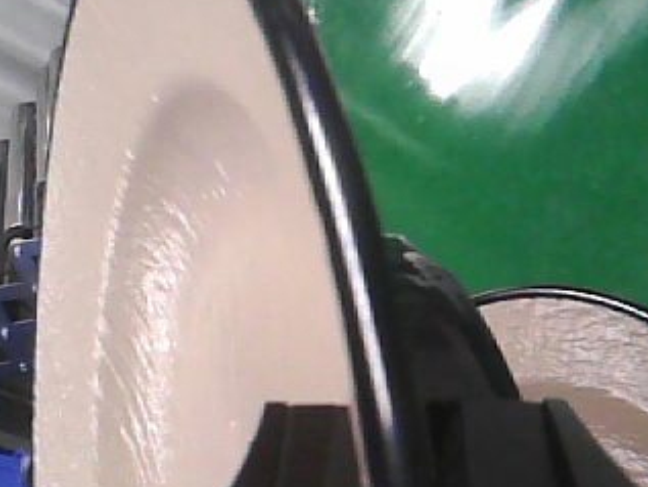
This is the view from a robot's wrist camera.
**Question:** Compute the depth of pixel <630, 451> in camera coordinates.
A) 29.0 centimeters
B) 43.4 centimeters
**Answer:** A

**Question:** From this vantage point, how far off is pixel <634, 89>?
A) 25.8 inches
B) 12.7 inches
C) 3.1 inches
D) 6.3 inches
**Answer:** A

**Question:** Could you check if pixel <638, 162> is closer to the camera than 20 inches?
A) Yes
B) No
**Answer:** B

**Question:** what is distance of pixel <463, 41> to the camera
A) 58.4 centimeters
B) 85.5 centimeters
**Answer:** B

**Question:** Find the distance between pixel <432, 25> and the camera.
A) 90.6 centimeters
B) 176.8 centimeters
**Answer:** A

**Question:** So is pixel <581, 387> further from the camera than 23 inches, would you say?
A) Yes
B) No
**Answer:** B

